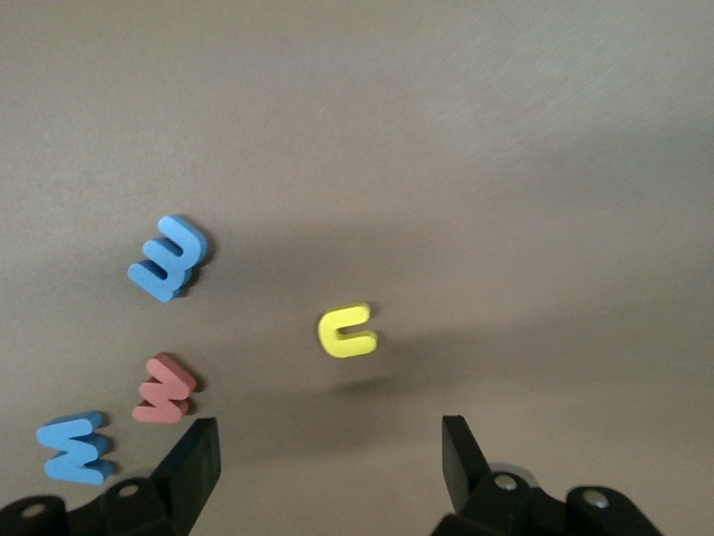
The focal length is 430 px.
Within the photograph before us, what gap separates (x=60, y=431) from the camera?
22.3 cm

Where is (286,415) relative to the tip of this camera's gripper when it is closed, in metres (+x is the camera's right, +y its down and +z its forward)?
(-0.026, 0.014, 0.054)

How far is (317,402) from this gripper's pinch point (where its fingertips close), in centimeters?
5.3

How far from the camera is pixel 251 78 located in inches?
7.27

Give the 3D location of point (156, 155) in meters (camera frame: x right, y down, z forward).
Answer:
(-0.092, -0.052, 0.195)

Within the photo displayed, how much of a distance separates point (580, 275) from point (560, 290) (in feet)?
0.036

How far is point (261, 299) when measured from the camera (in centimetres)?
20.6

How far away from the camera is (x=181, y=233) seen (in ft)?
0.638

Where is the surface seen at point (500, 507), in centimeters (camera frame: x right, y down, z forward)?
(3.2, 5.5, 9.8)

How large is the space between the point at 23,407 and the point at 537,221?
27.8 centimetres

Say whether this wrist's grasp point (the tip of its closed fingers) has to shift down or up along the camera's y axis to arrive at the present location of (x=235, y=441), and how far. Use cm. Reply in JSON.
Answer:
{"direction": "down", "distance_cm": 3.0}

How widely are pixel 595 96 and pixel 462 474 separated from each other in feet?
0.513

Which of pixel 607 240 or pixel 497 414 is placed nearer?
pixel 607 240

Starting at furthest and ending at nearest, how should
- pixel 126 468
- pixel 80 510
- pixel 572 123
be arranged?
1. pixel 126 468
2. pixel 572 123
3. pixel 80 510

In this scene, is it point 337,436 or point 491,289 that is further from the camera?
point 337,436

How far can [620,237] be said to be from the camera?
188 millimetres

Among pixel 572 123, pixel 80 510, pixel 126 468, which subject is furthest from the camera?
pixel 126 468

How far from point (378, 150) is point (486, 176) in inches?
1.90

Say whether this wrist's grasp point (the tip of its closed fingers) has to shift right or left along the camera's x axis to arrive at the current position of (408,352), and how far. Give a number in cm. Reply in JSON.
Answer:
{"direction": "right", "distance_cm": 3.4}

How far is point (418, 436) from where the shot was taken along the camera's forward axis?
0.706 ft

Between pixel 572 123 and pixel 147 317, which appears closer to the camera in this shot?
pixel 572 123

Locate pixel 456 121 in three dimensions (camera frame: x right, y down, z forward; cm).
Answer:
(4.1, -6.3, 18.2)

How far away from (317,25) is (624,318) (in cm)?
18.6

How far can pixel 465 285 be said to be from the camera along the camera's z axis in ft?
0.647

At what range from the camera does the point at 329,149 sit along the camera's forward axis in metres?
0.189

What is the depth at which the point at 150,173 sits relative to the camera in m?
0.197

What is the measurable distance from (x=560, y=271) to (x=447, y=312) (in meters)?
0.053
